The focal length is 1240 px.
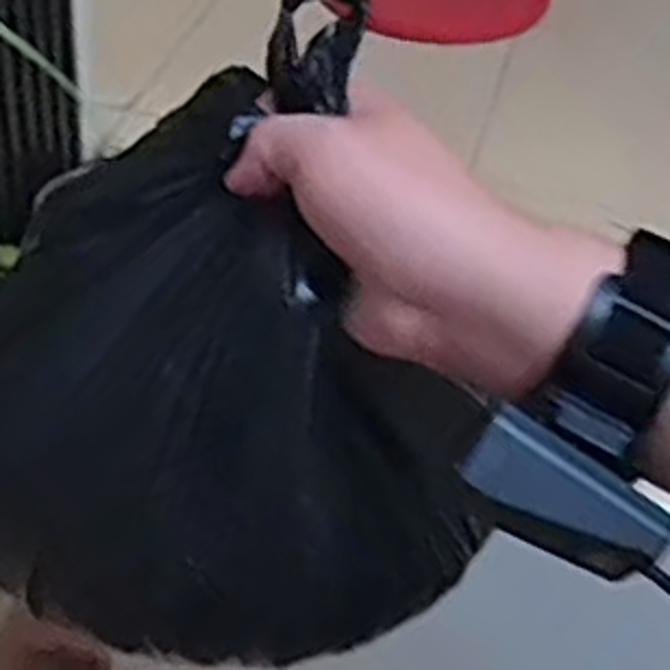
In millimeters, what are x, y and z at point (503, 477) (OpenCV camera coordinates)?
(52, 44, 380)

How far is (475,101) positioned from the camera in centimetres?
228.6

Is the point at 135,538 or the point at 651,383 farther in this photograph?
the point at 135,538

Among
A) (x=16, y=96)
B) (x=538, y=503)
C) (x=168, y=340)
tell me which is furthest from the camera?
(x=16, y=96)

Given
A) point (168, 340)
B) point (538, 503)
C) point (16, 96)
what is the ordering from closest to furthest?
point (538, 503) < point (168, 340) < point (16, 96)

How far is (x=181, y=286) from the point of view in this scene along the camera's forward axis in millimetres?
441

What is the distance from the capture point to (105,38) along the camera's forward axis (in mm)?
2401

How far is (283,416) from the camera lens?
0.458m

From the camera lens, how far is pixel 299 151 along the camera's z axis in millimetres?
416

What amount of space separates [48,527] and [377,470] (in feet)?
0.412

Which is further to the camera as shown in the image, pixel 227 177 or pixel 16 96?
pixel 16 96

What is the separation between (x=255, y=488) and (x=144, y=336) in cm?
7.3

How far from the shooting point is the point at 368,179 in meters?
0.406

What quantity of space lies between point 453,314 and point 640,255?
6.3 centimetres

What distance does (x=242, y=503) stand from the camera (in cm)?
46.9

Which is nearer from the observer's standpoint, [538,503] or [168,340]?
[538,503]

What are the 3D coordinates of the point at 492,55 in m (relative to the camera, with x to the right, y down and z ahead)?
(0.294, -0.522, 2.295)

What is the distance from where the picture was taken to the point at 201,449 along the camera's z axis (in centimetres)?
45.6

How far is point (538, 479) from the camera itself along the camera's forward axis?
381mm

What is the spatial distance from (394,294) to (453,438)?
9.0cm

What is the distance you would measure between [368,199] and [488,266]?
0.045 metres

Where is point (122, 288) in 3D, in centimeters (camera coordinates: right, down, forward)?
(-7.7, -1.7, 44.8)

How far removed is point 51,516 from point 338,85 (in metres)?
0.190
